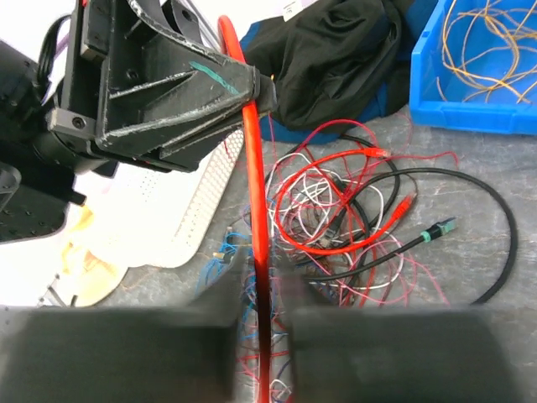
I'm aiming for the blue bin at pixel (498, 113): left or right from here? right
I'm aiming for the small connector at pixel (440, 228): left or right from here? right
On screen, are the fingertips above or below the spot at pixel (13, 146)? below
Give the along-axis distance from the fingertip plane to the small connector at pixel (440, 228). 131 mm
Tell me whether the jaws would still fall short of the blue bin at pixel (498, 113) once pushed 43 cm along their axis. no
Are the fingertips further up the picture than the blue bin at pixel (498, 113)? no
